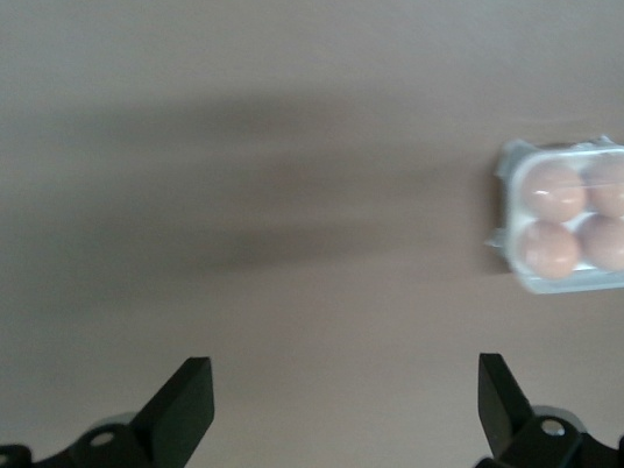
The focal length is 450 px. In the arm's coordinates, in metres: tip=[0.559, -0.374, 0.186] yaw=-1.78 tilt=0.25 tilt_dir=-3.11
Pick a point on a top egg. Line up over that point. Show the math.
Top egg: at (552, 191)
Where the gripper would land: (346, 192)
Gap right in the image: about 0.137 m
Gap up in the image: about 0.013 m
Image right, in the arm's axes = (cos(yaw), sin(yaw)) = (cos(-1.78), sin(-1.78)) = (-0.208, -0.978)
Image up, in the arm's axes = (-sin(yaw), cos(yaw)) = (0.978, -0.208)
Move = gap right * image right + gap up * image up = 0.137 * (-0.208, -0.978) + 0.013 * (0.978, -0.208) = (-0.016, -0.137) m
Target = tip + move = (0.559, -0.374) + (-0.016, -0.137) = (0.543, -0.511) m
Length of the move = sqrt((-0.016)^2 + (-0.137)^2) = 0.138 m
Lined up before the move (within 0.02 m)? 0.138 >= 0.02, so no
